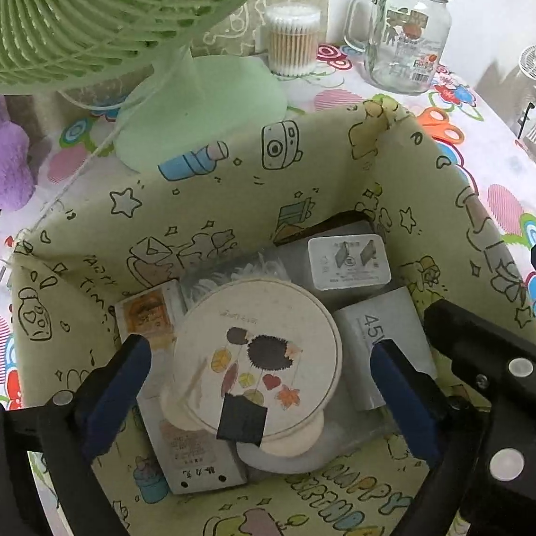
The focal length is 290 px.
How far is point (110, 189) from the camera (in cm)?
10.3
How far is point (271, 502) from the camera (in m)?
0.094
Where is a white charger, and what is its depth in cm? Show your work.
Pixel: (348, 261)
Opposite edges: (346, 234), (351, 288)
Span in pixels = √((351 − 346)² + (288 − 234)²) = 54 px
True span ≈ 2.6 cm
Depth = focal length × true span ÷ span in pixels = 290 × 2.6 ÷ 54 = 14.0 cm
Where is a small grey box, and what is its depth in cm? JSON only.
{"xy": [194, 458], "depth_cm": 12.3}
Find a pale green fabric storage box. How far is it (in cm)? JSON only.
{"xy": [209, 192], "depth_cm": 11.7}
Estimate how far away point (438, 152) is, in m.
0.100
